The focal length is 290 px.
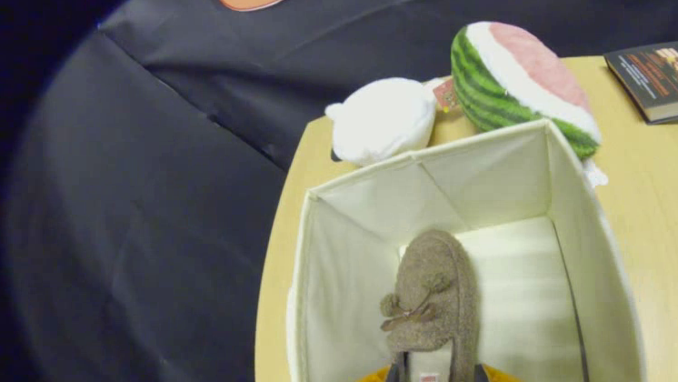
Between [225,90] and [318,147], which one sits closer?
[318,147]

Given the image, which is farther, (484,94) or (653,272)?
(484,94)

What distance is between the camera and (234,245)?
2.842ft

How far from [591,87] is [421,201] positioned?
37.4 cm

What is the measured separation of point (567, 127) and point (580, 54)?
456 millimetres

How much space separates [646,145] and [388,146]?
13.51 inches

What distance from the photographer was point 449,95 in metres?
0.388

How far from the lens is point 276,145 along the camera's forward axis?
3.015 feet

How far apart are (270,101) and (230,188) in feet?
1.005

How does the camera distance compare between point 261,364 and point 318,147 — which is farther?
point 318,147

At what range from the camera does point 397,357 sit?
225mm

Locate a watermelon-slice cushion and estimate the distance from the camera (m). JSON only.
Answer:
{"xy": [517, 84], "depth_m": 0.233}

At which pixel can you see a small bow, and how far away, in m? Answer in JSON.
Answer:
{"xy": [403, 318], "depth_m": 0.235}

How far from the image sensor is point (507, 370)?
18.1 centimetres

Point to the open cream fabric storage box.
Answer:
(604, 291)

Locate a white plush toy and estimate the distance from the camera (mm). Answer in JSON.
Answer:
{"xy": [383, 120], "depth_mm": 379}

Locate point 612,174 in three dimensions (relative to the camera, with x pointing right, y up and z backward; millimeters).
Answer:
(297, 40, -225)

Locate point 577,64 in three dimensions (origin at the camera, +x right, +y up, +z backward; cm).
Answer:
(37.9, 29.7, -35.0)

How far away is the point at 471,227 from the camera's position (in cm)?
27.9

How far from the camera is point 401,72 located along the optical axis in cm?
63.2

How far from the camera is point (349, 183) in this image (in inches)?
9.30
